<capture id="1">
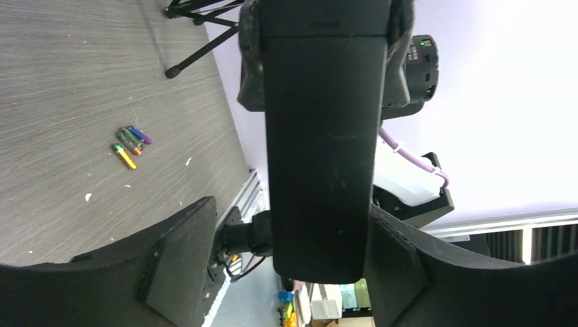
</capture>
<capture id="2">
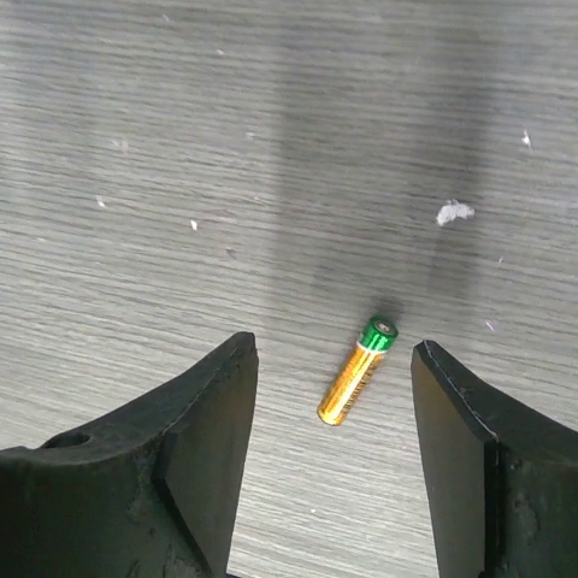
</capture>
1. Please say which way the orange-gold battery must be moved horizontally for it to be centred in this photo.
Left
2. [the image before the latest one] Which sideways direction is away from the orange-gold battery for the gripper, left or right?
Right
